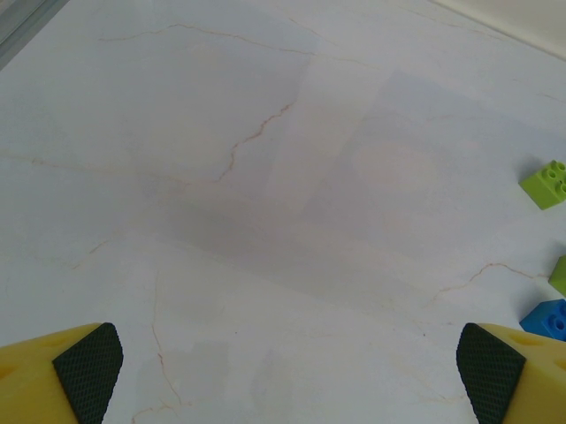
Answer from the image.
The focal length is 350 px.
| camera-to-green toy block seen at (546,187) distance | 29.6 cm |
